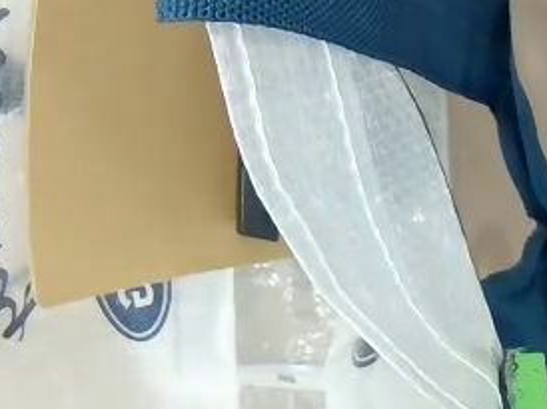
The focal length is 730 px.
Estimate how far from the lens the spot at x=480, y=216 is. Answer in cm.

31.9 cm

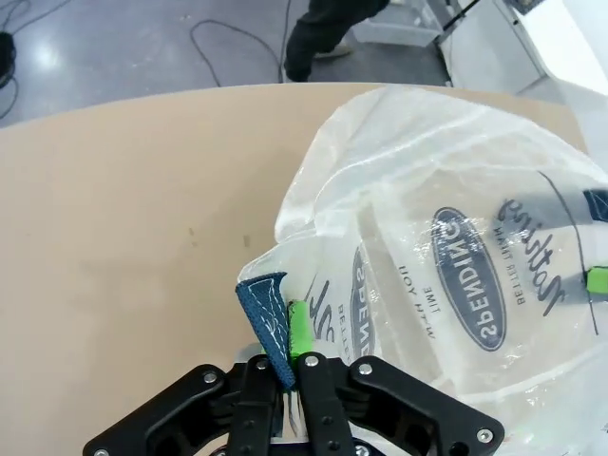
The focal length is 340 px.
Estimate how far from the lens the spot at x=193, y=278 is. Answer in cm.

33.5 cm

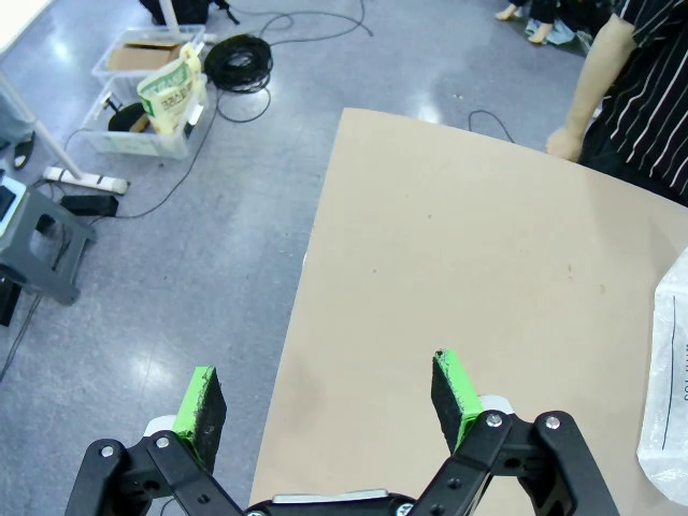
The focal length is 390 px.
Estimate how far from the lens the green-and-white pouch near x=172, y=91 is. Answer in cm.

127.0 cm

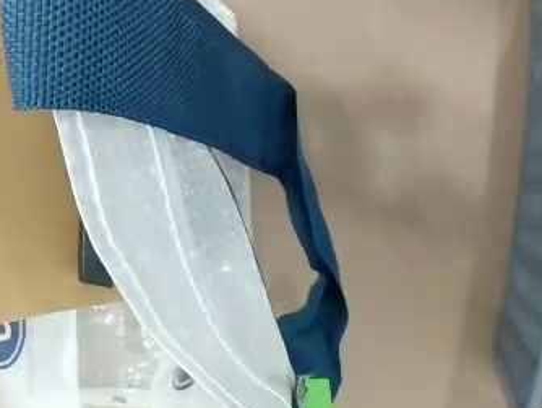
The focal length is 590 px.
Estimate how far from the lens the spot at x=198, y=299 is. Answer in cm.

11.2 cm

